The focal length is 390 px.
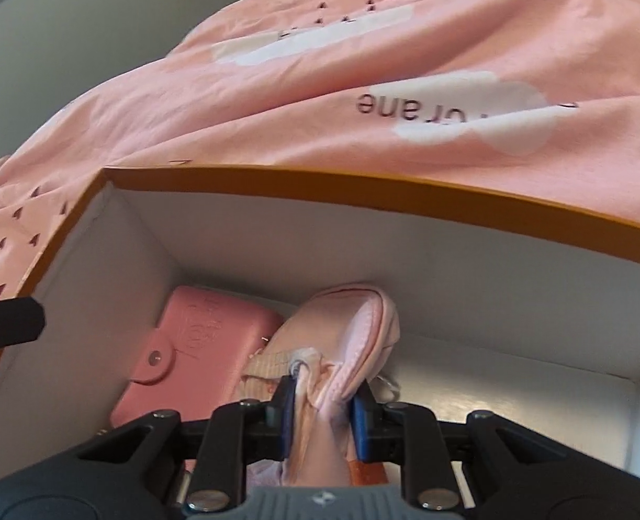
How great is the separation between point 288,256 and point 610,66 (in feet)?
0.995

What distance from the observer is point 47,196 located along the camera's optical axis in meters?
0.326

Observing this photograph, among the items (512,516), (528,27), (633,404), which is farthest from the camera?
(528,27)

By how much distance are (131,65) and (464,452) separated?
1.580 meters

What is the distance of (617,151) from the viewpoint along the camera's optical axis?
20.5 cm

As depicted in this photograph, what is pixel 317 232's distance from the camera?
0.522ft

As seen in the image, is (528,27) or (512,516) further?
(528,27)

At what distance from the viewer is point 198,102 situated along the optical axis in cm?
31.6

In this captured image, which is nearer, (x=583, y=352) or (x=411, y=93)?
(x=583, y=352)

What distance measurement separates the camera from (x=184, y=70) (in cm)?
37.4

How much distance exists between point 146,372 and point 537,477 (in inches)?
8.36

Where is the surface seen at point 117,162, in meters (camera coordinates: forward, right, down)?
(0.315, -0.183, -0.092)

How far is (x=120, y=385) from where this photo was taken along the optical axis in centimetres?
20.6

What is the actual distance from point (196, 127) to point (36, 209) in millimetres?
190

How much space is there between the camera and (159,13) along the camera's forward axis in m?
1.229

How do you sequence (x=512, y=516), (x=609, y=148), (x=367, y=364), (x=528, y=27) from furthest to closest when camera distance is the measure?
(x=528, y=27) > (x=609, y=148) > (x=367, y=364) > (x=512, y=516)

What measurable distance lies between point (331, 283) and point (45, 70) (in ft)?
4.431

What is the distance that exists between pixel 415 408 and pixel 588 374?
0.140 metres

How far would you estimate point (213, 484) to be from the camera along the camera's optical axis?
2.24 inches

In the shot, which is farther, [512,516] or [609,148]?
[609,148]

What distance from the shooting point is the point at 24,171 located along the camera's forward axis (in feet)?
1.189

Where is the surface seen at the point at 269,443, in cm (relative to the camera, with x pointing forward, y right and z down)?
(8.5, -1.2, 4.3)

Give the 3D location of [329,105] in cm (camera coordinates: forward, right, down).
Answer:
(29.6, 0.8, -12.3)
